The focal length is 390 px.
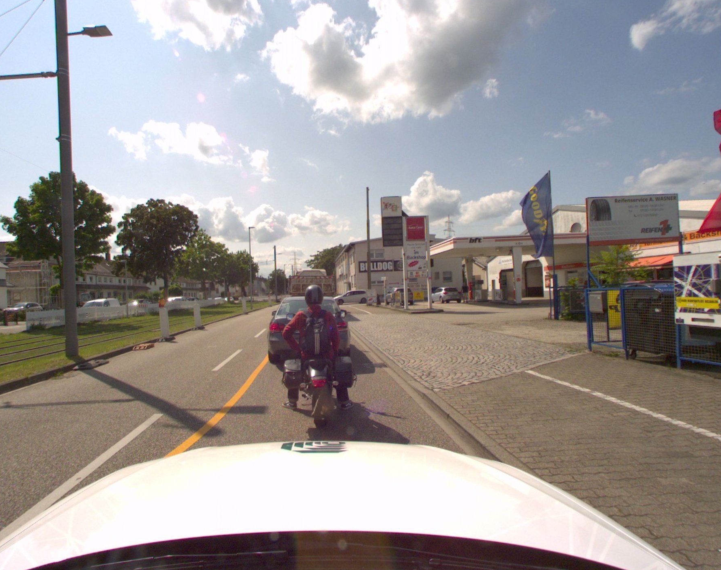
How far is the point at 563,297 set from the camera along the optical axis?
17504 millimetres

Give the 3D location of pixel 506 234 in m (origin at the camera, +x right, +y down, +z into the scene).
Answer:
(10.20, -3.58, 30.10)

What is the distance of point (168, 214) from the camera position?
3740cm

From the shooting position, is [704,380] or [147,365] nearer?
[704,380]

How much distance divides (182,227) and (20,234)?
67.0 feet

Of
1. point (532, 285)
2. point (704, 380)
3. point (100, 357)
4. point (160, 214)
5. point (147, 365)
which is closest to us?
point (704, 380)

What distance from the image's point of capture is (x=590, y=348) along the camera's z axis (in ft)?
29.4

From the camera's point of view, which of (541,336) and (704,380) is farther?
(541,336)

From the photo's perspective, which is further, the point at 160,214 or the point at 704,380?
the point at 160,214

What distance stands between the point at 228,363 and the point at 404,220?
19549 millimetres

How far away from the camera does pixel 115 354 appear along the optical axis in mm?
10359

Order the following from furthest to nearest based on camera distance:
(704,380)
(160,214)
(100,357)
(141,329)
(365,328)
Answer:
(160,214), (141,329), (365,328), (100,357), (704,380)

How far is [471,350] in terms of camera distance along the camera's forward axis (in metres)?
9.48

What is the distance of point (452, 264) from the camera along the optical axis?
6201 cm

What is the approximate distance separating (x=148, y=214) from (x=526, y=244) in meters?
34.8

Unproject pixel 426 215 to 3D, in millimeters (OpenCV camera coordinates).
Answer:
(4000, -4419, 26358)

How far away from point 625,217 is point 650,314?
2.51 metres

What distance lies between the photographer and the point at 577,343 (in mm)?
10137

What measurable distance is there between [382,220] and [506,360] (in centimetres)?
1893

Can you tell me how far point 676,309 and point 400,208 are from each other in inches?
800

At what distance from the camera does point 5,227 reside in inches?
811

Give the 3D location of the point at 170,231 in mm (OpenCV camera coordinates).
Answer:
(-18983, -5217, 36814)

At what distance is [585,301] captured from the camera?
894 centimetres
